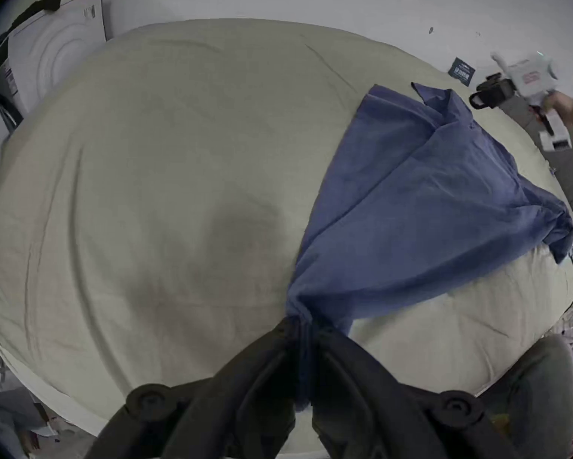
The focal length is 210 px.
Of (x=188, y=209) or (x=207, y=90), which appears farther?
(x=207, y=90)

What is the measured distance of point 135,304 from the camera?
11.2 centimetres

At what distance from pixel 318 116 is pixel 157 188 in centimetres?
17.7

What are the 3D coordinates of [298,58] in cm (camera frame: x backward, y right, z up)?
(-30.0, 1.4, 30.5)

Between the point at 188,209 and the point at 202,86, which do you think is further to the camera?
the point at 202,86

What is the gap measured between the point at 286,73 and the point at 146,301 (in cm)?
32.0

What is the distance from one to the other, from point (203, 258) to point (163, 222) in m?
0.04

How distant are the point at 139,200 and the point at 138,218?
0.056 ft

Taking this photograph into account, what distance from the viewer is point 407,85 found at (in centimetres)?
34.0

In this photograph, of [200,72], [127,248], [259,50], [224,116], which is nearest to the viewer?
[127,248]

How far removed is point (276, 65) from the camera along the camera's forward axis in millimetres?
271

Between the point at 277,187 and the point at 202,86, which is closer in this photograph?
the point at 277,187

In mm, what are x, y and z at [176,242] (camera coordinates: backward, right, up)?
(-134, -75, -9)

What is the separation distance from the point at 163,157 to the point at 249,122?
0.293 ft

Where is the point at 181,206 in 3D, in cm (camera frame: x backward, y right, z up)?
(-14.6, -7.8, 1.7)

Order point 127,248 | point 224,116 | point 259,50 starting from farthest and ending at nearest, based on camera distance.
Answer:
point 259,50 → point 224,116 → point 127,248

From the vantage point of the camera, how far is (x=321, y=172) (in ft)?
0.57

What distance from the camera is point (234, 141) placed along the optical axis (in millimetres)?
178

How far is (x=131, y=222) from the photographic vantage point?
135mm

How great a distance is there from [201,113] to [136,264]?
0.532 ft

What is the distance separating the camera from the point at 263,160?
172mm

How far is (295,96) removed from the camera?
8.93 inches

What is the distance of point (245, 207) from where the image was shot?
15.1cm
